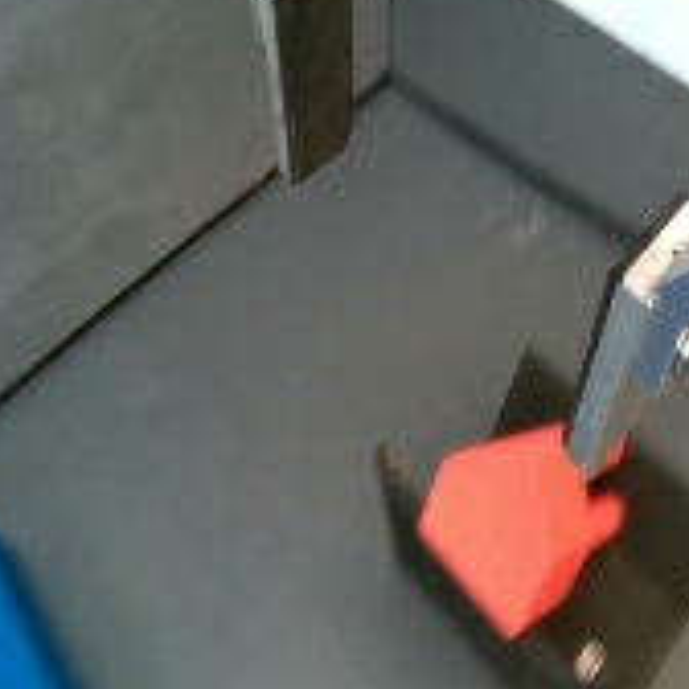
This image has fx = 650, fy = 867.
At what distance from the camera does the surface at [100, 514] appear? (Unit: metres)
The camera is 0.378m from the surface at [100, 514].
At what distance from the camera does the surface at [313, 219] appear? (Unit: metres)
The camera is 0.478m from the surface at [313, 219].
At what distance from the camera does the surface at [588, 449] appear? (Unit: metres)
The camera is 0.123m from the surface at [588, 449].
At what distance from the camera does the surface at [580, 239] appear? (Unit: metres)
The camera is 0.421m from the surface at [580, 239].
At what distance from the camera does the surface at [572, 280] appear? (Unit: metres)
The camera is 0.404m from the surface at [572, 280].
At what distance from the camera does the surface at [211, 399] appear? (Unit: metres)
The camera is 0.406m from the surface at [211, 399].
